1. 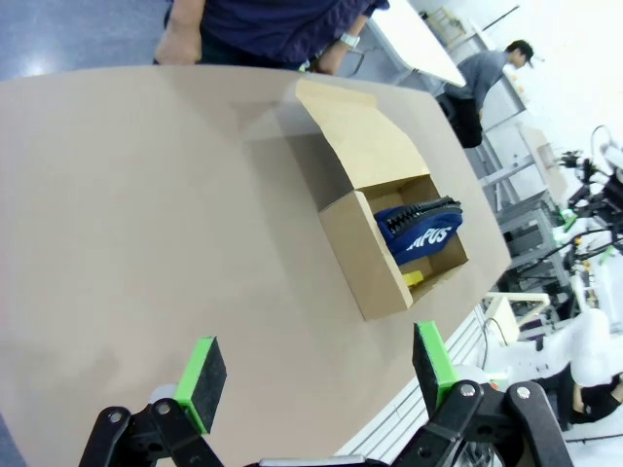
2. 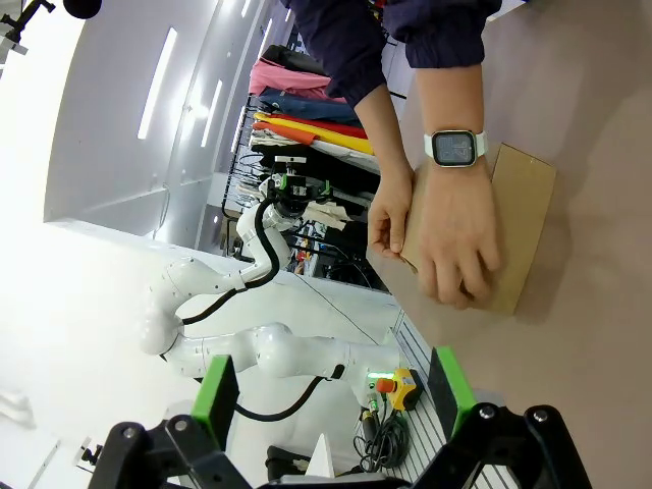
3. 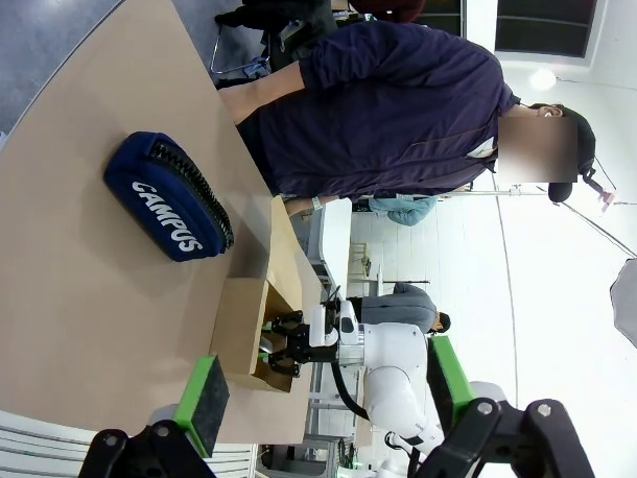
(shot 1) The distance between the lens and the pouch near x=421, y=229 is four hundred ninety-four millimetres.
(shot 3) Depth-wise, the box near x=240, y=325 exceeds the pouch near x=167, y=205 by two hundred twenty-one millimetres.
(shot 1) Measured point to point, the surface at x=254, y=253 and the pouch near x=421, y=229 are two hundred thirty-eight millimetres apart.
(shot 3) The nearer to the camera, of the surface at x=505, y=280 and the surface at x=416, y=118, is the surface at x=416, y=118.
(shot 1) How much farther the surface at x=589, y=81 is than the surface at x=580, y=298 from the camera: six hundred thirty-nine millimetres.
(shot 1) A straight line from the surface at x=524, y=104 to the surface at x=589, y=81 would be nine hundred eleven millimetres long.
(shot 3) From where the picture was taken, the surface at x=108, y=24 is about three hundred seventy-one millimetres away.
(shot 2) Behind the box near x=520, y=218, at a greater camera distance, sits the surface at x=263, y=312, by one thousand four hundred forty-one millimetres.
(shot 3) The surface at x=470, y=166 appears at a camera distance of nine hundred thirty-six millimetres.
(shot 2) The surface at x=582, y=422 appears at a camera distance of two hundred forty-six millimetres.
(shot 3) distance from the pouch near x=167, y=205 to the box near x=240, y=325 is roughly two hundred ninety-eight millimetres
